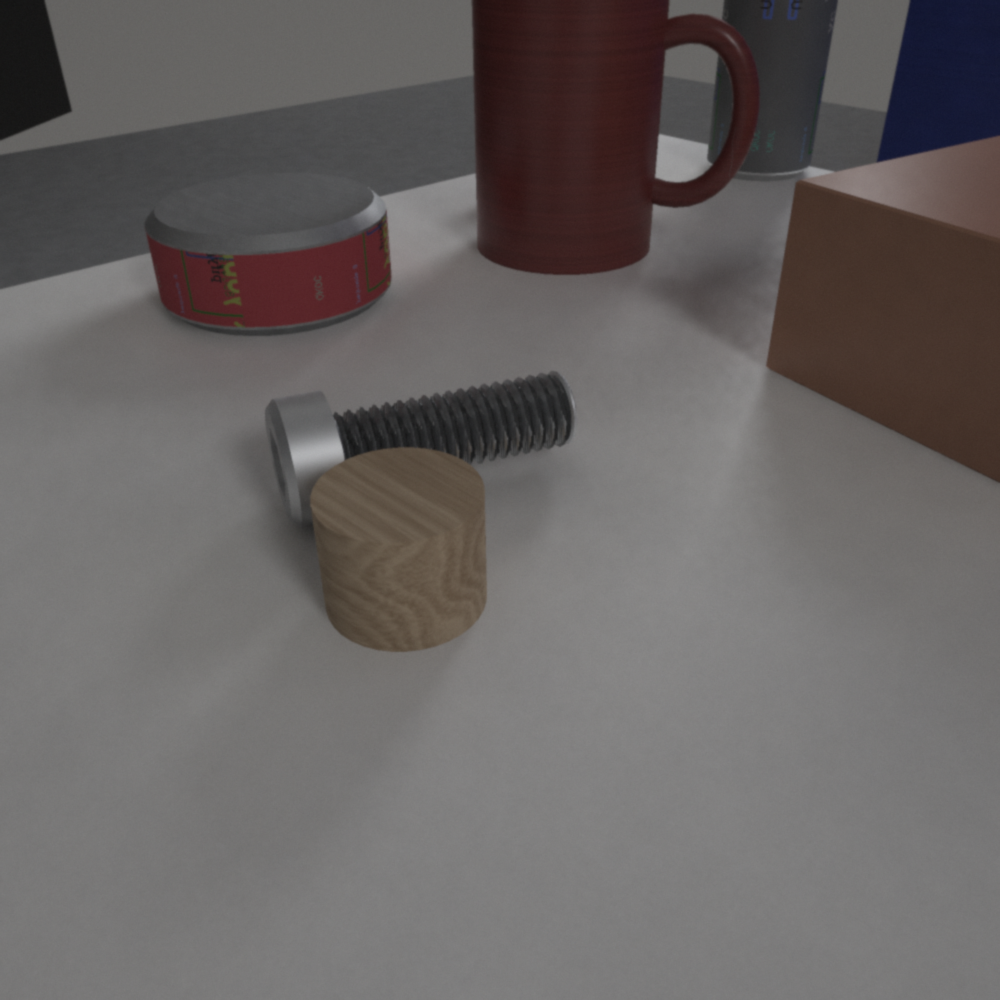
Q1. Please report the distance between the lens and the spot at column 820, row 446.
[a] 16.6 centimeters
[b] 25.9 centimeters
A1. b

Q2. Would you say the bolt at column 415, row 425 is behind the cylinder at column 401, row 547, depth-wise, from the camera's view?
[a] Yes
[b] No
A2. a

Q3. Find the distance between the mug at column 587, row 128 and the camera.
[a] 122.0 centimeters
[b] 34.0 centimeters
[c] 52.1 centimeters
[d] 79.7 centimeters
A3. b

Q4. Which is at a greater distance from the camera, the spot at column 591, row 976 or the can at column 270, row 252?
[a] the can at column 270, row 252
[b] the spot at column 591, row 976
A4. a

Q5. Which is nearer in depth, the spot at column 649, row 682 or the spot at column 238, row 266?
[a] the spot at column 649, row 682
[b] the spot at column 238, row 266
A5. a

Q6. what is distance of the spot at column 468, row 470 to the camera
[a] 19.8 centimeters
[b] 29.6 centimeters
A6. a

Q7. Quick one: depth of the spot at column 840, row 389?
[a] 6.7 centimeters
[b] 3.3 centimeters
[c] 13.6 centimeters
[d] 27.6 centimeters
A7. d

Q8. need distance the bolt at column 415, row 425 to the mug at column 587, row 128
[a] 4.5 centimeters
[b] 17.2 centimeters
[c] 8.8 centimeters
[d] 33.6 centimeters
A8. b

